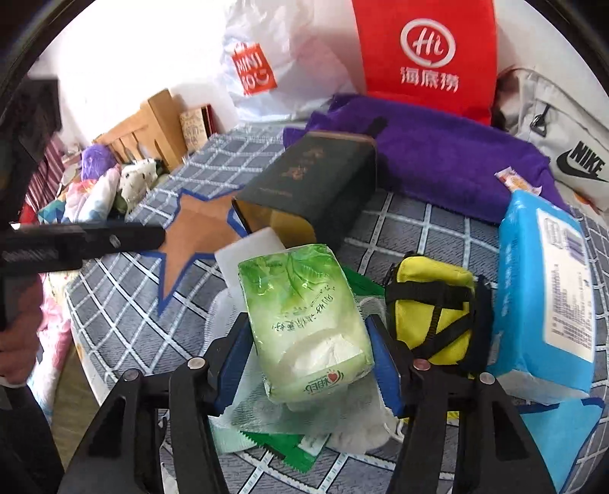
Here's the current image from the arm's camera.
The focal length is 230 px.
depth from camera for the spot at pixel (230, 389)
Answer in mm.
74
What's the camera's distance to the green tissue pack at (304, 323)? Answer in mm.
101
What's the distance to the spot at pixel (495, 306) from the camera position? Answer in mm.
138
whether the spot at pixel (291, 294) is farther from the viewer than the spot at pixel (316, 226)
Return a boolean.
False
Okay, the spot at pixel (495, 212) versus the spot at pixel (451, 160): which one's closer to the camera?
spot at pixel (495, 212)
